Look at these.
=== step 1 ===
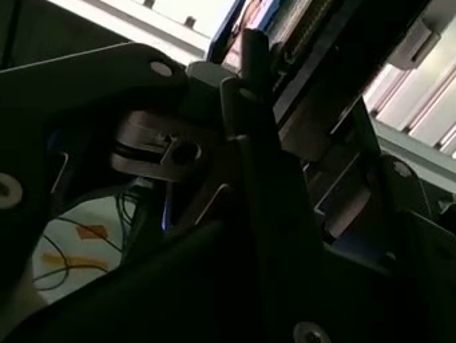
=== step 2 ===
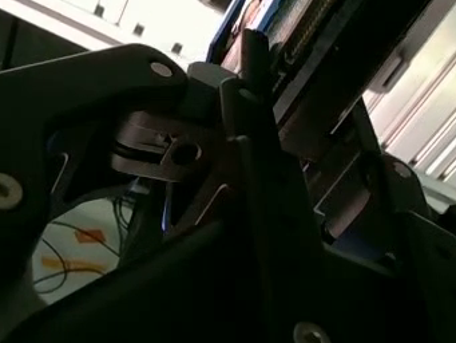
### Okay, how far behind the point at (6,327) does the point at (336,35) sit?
51 mm.

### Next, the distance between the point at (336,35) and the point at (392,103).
422 mm.

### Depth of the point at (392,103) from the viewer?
519 mm.

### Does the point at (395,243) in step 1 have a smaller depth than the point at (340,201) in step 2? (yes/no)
Yes.

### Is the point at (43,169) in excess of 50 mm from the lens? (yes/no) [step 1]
Yes.

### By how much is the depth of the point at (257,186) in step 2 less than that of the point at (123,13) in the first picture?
383 mm.

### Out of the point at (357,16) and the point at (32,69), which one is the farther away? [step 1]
The point at (357,16).

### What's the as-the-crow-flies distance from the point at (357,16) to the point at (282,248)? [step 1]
63 mm.

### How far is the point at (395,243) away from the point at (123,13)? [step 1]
422 mm.

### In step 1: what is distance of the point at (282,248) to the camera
81 mm.

